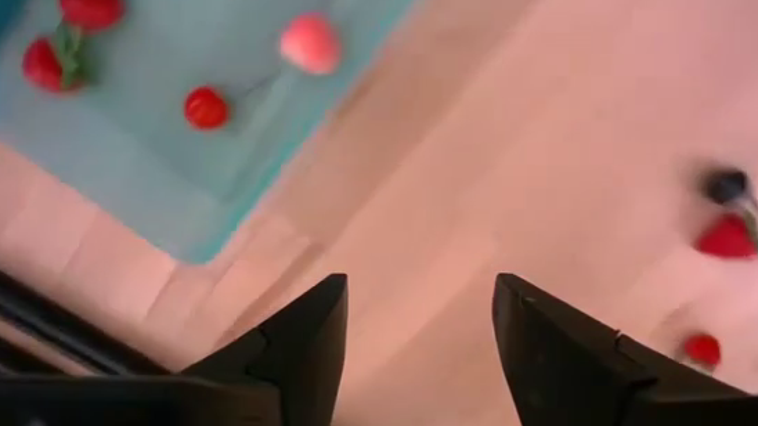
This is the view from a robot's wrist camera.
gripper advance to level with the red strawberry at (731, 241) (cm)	18.1
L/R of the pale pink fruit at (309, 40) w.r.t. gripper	left
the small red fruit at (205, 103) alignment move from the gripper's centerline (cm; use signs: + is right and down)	[-11.0, -3.0]
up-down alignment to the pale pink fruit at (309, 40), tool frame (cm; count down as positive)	-6.5
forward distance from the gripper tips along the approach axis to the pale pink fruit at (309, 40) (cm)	17.8
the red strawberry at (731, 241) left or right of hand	right
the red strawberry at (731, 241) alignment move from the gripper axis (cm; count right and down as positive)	[23.1, 6.0]
